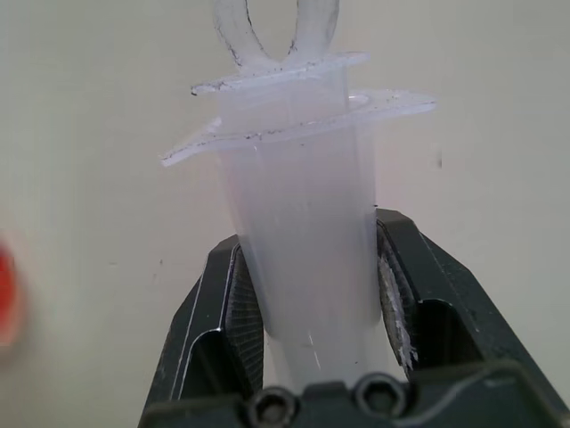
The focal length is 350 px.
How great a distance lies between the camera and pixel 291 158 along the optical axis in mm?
70

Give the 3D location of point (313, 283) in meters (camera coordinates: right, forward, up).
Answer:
(0.008, 0.078, -0.015)

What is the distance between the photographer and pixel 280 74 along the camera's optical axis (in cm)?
7.0

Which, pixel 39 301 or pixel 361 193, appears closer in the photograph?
pixel 361 193

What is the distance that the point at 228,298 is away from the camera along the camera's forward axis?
6.8 centimetres

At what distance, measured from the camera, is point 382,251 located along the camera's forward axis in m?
0.077

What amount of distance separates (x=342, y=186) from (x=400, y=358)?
3.7 cm

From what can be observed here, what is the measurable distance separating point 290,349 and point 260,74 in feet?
0.209

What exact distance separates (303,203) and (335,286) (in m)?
0.021

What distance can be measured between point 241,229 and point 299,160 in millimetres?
21

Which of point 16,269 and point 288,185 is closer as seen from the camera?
point 288,185

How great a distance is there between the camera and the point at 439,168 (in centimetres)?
11.5

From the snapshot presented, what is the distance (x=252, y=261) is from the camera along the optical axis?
0.081 meters

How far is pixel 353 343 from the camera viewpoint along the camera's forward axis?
3.32 inches

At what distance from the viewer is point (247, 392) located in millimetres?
67

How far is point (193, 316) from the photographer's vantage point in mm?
66

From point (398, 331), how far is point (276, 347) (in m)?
0.032

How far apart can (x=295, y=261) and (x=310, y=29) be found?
0.049 meters

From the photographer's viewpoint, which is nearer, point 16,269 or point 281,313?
point 281,313

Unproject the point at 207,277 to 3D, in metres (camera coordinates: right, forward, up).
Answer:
(-0.015, 0.073, -0.013)

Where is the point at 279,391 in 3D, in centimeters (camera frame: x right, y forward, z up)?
(0.0, 5.9, -3.0)
